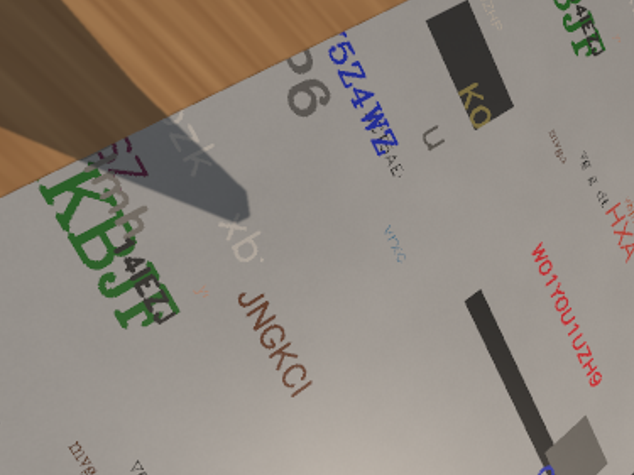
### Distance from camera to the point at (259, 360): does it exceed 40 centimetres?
nope

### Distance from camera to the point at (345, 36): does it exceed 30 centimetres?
nope

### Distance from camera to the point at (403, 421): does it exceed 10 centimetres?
yep

